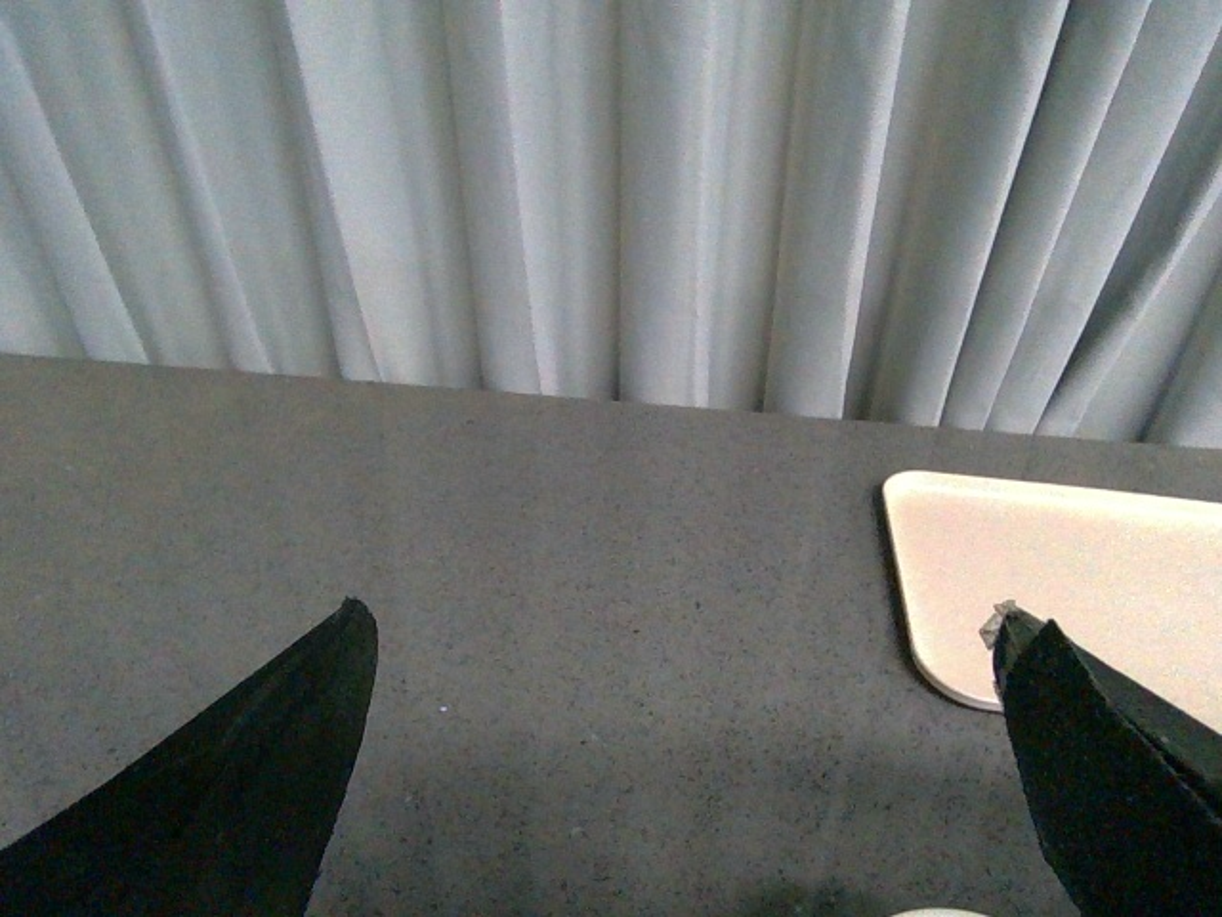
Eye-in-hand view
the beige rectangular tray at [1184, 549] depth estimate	51.7 cm.
